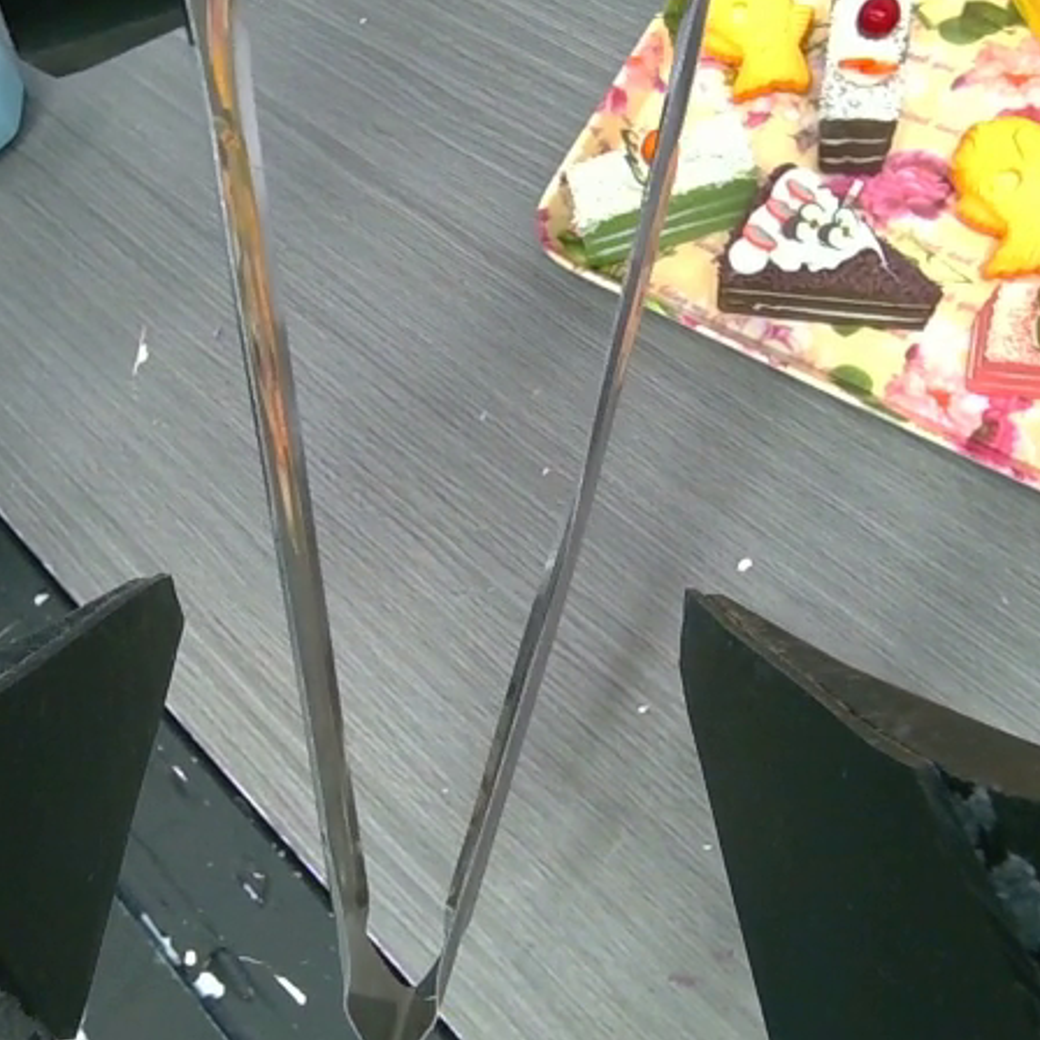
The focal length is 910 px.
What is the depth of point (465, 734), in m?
0.333
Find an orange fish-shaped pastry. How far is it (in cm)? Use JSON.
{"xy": [757, 26], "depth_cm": 34.3}
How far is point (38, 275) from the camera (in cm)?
44.5
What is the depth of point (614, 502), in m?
0.337
